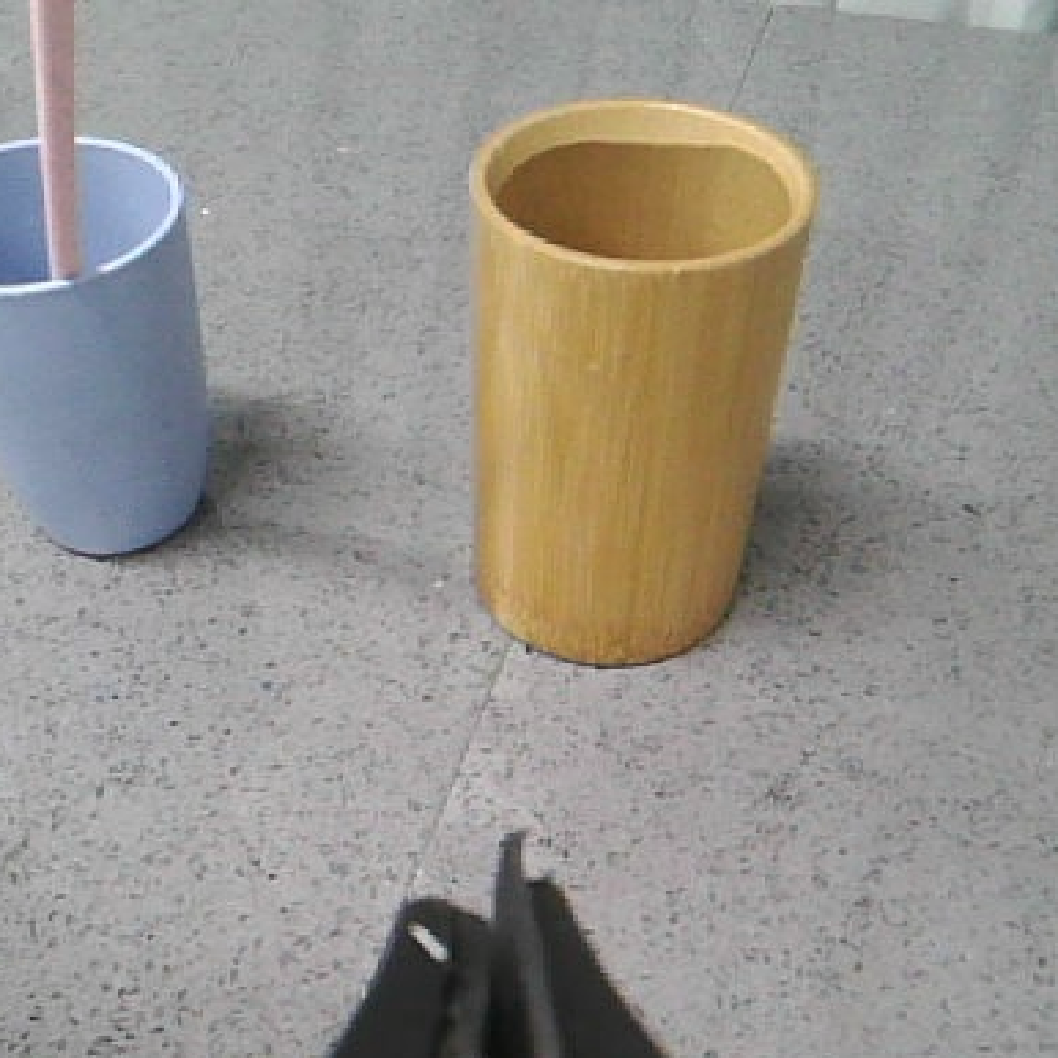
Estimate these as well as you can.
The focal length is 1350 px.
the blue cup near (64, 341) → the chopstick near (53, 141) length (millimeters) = 63
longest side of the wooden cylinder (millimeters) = 149
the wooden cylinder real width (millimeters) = 77
